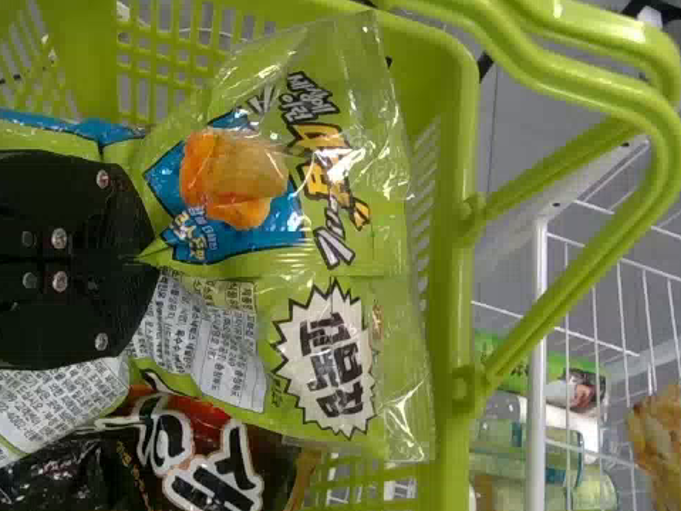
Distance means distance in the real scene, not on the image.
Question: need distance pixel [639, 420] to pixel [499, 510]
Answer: They're about 24.4 centimeters apart.

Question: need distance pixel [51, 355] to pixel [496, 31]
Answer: They're about 12.3 centimeters apart.

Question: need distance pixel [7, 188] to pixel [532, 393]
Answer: They're about 33.2 centimeters apart.

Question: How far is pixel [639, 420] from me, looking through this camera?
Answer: The camera is 37.0 centimeters from pixel [639, 420].

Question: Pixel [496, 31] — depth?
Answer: It's 12.4 centimeters away.

